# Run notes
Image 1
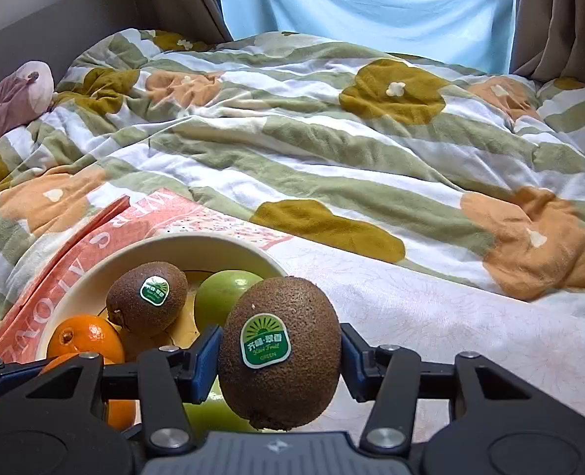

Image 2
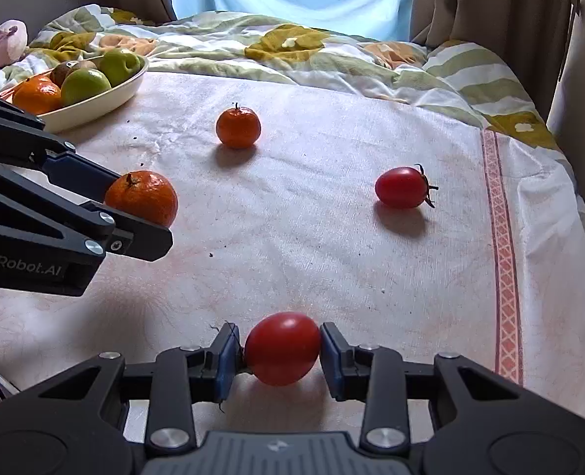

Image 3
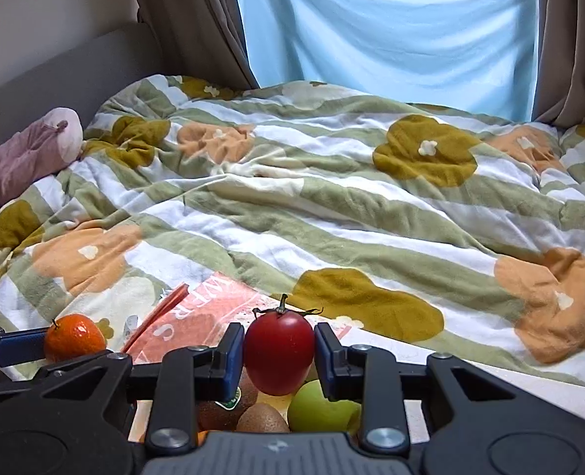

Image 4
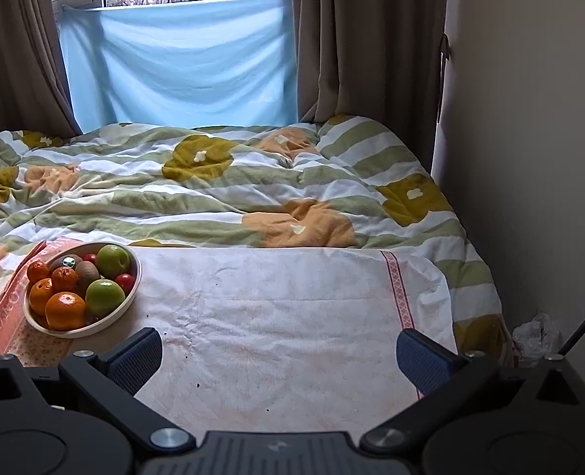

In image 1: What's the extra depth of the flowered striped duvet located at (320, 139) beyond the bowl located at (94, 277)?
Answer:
about 45.4 centimeters
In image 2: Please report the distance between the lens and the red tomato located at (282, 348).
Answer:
about 12.5 centimeters
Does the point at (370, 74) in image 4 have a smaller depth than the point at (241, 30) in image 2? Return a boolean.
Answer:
false
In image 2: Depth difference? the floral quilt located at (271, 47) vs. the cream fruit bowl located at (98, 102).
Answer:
about 67.0 centimeters
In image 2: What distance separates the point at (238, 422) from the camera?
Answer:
about 14.4 centimeters
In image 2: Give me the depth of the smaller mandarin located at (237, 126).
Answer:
about 28.4 centimeters
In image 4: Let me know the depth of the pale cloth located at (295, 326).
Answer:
about 46.6 centimeters
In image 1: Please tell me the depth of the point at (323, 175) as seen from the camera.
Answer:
about 66.4 centimeters
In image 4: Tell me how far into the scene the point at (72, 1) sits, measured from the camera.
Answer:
about 126.1 centimeters
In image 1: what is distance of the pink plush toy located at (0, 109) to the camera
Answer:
about 73.3 centimeters
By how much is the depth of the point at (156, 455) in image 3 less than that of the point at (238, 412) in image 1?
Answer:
6.3 centimeters
